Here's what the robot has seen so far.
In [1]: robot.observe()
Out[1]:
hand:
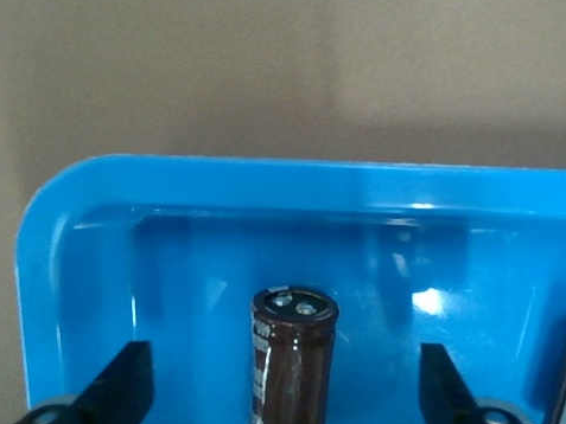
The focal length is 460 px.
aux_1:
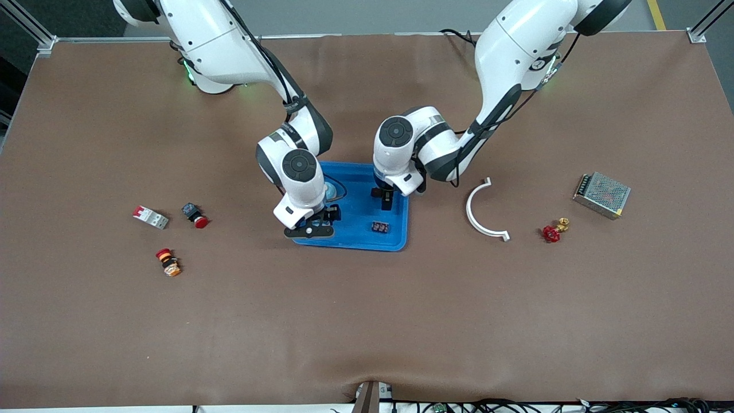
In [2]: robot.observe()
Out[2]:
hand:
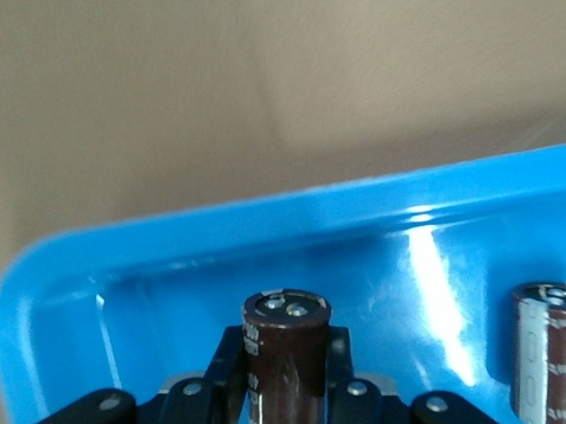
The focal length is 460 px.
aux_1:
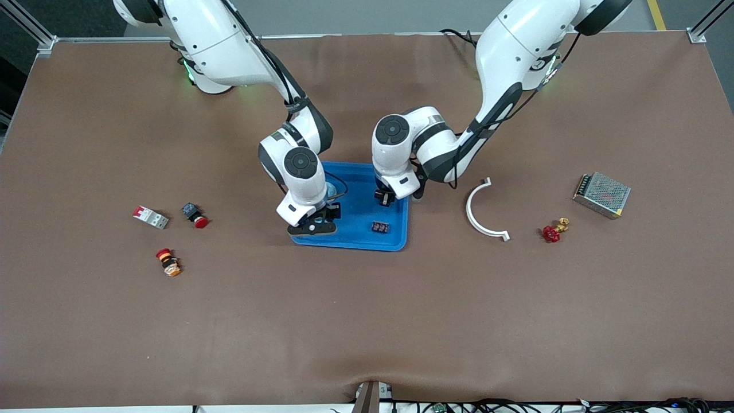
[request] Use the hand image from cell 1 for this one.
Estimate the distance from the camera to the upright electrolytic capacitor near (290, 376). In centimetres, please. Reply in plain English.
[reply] The camera is separated from the upright electrolytic capacitor near (290, 376) by 14.4 centimeters.
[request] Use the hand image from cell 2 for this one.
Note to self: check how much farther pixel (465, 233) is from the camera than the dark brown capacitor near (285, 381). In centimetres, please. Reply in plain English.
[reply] Pixel (465, 233) is more remote from the camera than the dark brown capacitor near (285, 381) by 2.8 centimeters.
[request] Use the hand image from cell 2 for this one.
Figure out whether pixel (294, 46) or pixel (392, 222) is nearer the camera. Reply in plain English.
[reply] Checking pixel (392, 222) against pixel (294, 46), the one with less depth is pixel (392, 222).
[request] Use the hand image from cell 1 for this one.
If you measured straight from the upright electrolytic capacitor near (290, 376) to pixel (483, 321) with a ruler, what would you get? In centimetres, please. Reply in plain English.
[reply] A straight line from the upright electrolytic capacitor near (290, 376) to pixel (483, 321) would be 7.4 centimeters long.
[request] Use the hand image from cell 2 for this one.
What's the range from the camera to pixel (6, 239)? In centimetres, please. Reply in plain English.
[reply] The estimated depth of pixel (6, 239) from the camera is 18.8 centimeters.
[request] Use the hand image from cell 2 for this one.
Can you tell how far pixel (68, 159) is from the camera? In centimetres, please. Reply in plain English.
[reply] The z-distance from the camera to pixel (68, 159) is 18.1 centimeters.
